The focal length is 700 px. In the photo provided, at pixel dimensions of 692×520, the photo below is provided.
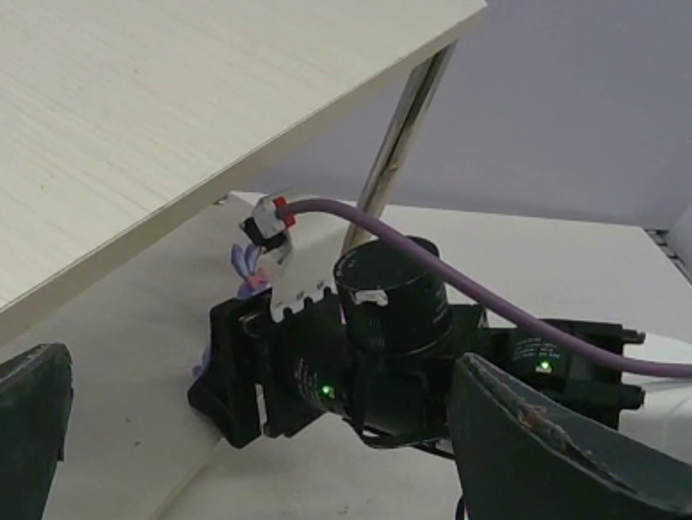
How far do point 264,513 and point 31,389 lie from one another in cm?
45.8

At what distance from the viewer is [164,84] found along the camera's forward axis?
299mm

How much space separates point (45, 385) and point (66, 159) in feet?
0.436

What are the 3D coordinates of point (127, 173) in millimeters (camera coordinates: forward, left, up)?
(244, 78, 31)

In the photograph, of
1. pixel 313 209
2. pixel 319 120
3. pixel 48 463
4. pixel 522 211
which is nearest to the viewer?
pixel 48 463

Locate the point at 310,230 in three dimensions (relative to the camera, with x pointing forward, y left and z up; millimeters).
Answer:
(433, 23, 18)

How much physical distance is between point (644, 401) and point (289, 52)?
0.244 metres

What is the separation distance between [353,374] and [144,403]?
0.195m

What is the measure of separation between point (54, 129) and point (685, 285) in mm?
982

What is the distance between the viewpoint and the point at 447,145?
3.069 feet

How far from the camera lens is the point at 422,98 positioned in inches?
22.52

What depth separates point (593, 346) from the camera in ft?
1.172

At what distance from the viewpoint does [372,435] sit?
40.5cm

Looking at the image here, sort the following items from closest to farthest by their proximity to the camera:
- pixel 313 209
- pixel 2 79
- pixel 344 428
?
pixel 2 79, pixel 313 209, pixel 344 428

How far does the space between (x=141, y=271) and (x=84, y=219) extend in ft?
1.324

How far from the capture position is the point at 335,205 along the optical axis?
16.64 inches

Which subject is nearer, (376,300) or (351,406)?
(376,300)

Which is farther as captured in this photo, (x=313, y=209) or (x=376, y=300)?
(x=313, y=209)

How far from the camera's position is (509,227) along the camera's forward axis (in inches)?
39.42

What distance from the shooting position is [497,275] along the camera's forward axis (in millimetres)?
903

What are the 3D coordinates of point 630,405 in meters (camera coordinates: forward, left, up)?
(0.339, -0.133, -0.068)

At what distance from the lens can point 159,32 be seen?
0.335 m

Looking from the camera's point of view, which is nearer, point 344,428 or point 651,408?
point 651,408
